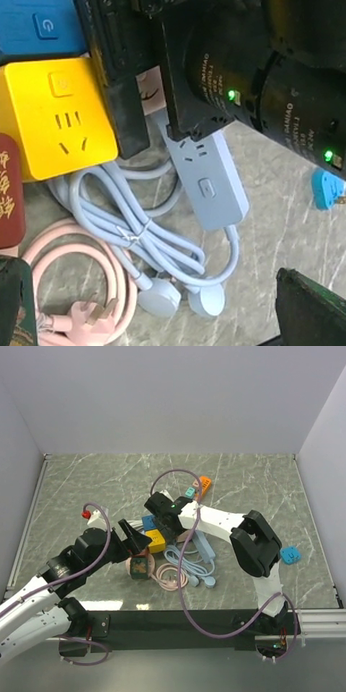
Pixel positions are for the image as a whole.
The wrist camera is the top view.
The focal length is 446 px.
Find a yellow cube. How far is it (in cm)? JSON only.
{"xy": [48, 112], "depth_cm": 23.1}
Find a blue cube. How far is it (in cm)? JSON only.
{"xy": [14, 5], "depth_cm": 21.5}
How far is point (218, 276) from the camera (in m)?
0.394
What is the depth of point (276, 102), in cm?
18.9
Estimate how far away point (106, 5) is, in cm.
21.0
